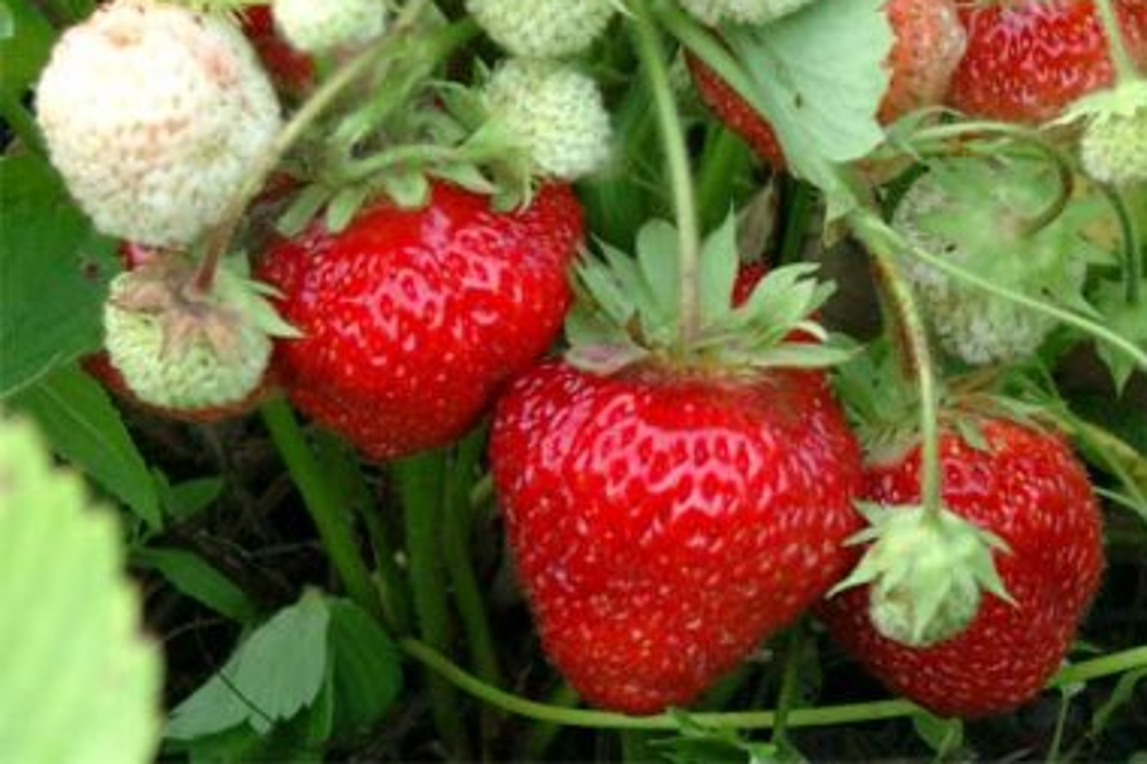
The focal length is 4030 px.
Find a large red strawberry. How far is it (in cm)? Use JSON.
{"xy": [677, 472], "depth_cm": 39.8}
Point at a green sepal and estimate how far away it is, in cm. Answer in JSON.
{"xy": [725, 327], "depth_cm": 40.2}
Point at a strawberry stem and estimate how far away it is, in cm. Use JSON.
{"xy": [807, 714], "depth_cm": 45.3}
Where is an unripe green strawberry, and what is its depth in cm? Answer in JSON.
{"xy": [155, 119], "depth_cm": 36.9}
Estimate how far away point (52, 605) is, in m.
0.27
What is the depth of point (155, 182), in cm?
37.0
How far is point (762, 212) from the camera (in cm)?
48.8
